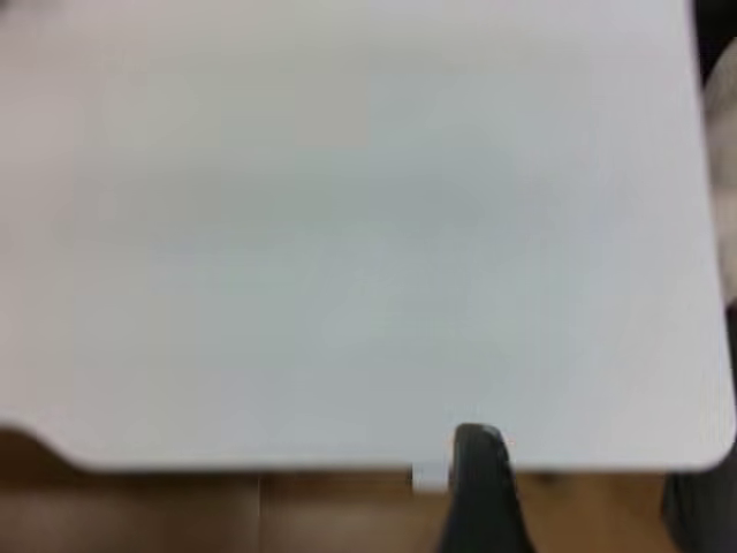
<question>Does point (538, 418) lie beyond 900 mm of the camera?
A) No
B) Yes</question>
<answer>A</answer>
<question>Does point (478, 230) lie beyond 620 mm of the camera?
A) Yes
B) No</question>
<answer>B</answer>
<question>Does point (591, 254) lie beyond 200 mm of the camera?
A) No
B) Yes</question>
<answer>B</answer>
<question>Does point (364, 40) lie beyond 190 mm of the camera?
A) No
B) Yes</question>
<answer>B</answer>
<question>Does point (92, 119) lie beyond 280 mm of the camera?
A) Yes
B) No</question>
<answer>A</answer>
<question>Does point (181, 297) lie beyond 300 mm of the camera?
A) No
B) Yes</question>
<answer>B</answer>
